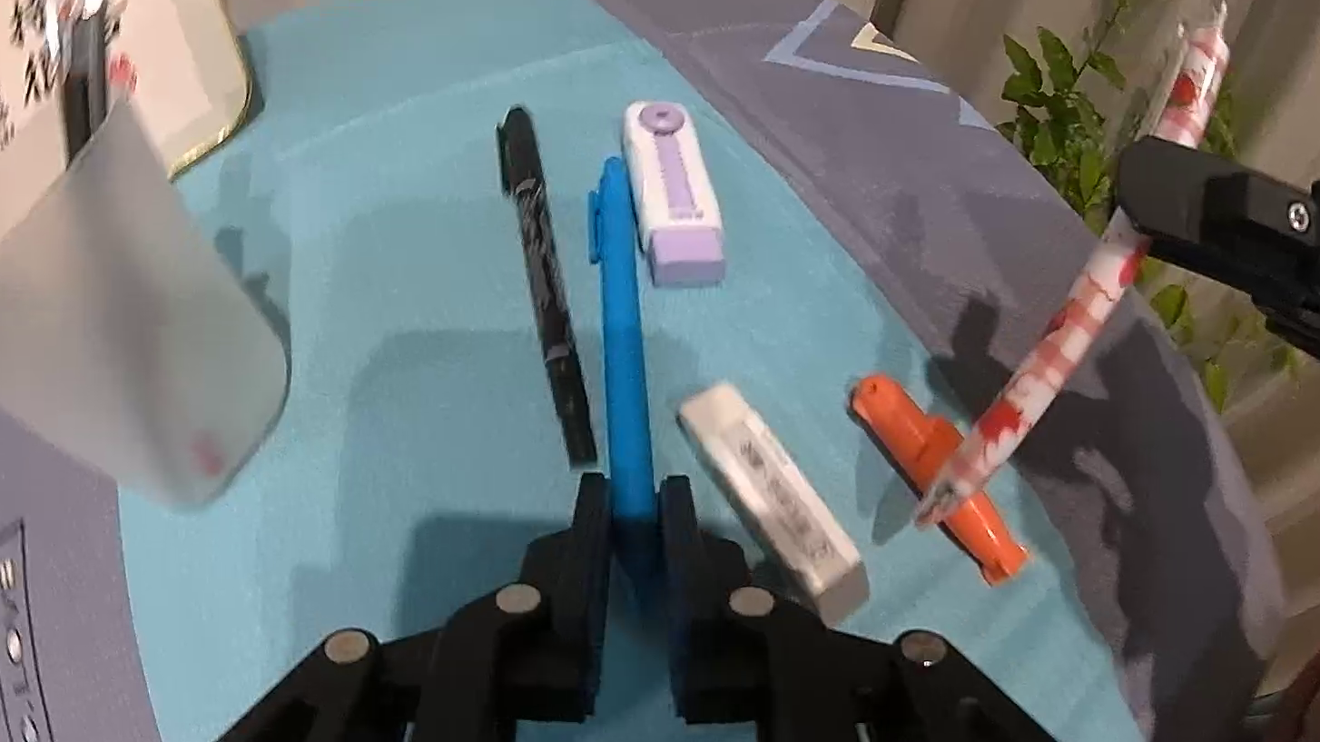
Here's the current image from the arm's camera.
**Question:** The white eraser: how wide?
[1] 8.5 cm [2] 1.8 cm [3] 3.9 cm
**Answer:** [2]

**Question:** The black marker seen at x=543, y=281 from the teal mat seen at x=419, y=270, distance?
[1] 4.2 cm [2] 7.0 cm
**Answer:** [1]

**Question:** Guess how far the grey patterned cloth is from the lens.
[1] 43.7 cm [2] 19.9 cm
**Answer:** [2]

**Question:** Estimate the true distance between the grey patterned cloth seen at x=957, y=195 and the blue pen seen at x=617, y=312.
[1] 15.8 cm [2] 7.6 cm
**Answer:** [1]

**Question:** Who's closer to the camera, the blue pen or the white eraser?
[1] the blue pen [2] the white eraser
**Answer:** [2]

